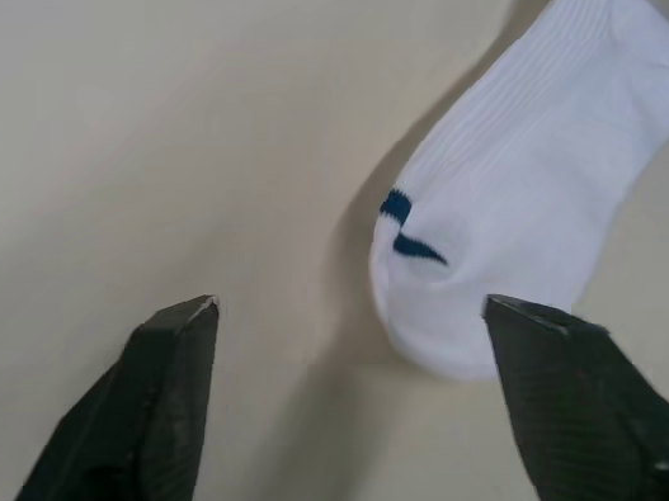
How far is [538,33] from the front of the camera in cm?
17.1

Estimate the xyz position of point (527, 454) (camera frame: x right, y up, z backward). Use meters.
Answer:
(0.032, -0.034, -0.083)

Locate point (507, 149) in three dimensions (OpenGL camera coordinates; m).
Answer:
(0.054, 0.032, -0.162)

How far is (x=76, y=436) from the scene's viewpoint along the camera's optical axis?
0.187 ft

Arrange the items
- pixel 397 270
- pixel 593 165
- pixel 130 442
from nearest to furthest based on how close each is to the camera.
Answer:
pixel 130 442 < pixel 397 270 < pixel 593 165

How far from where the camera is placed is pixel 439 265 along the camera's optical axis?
13.5cm

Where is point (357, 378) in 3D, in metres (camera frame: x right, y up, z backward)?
(0.007, -0.038, -0.147)

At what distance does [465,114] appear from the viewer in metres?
0.154

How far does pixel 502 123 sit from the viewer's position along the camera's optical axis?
0.161 m

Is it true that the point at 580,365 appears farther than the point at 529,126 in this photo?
No

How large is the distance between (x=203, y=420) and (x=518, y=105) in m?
0.138

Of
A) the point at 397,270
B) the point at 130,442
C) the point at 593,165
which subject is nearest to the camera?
the point at 130,442

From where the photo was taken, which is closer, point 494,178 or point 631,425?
point 631,425

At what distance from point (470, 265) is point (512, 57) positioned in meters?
0.073

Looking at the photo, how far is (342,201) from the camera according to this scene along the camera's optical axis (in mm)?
179

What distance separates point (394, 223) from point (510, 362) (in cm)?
5.2

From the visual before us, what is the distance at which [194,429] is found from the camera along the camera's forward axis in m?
0.075

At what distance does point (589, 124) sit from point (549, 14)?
0.040m

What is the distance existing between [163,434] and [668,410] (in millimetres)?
64

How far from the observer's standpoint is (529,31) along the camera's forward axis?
0.169 meters

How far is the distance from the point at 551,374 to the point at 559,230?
9.9 centimetres

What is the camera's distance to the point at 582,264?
165mm
